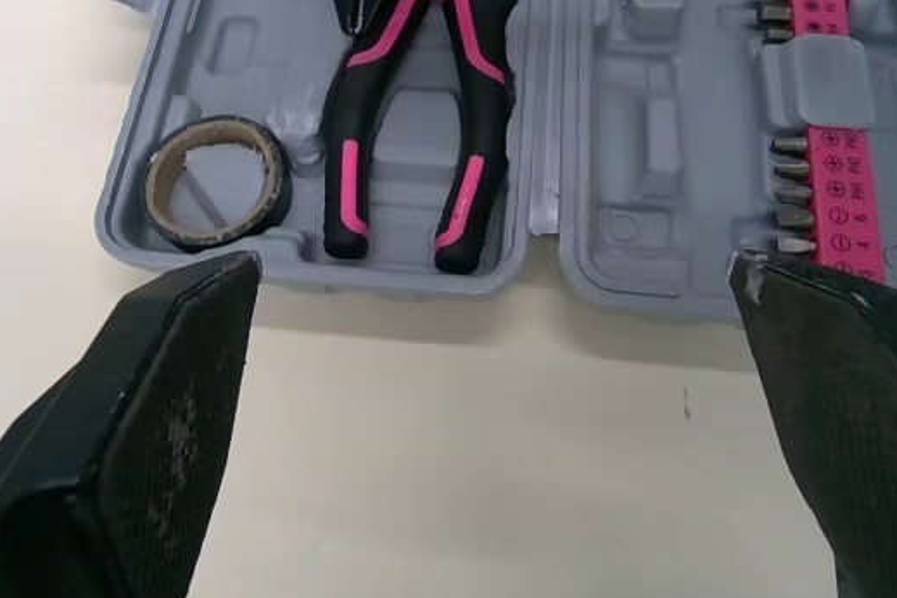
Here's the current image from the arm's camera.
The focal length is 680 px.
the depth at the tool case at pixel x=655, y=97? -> 20.3 cm
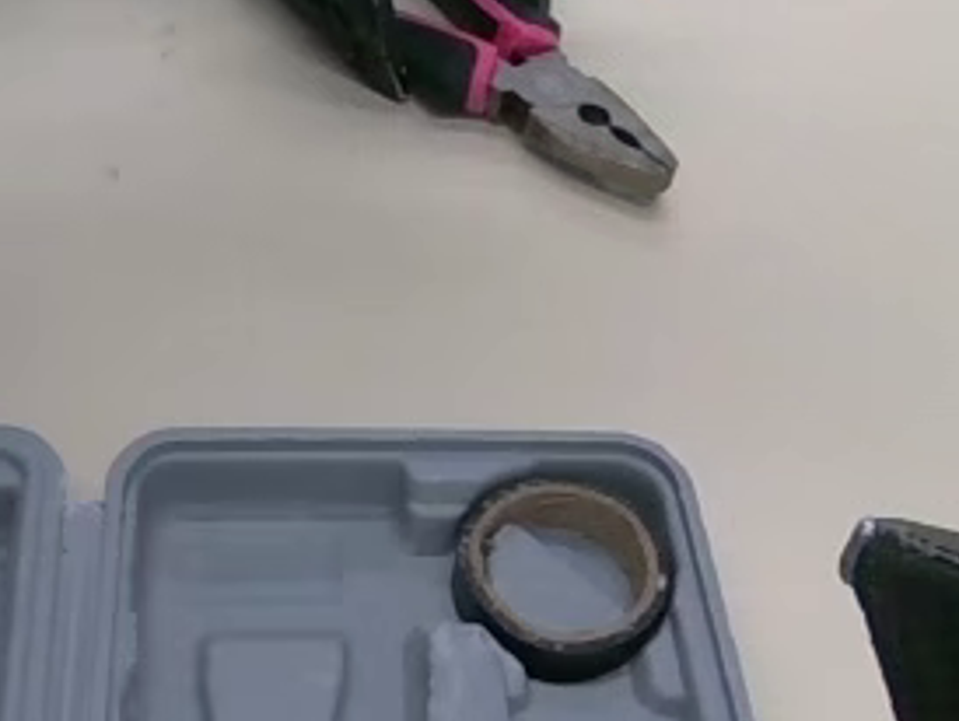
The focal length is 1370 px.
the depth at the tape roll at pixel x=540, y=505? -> 27.8 cm
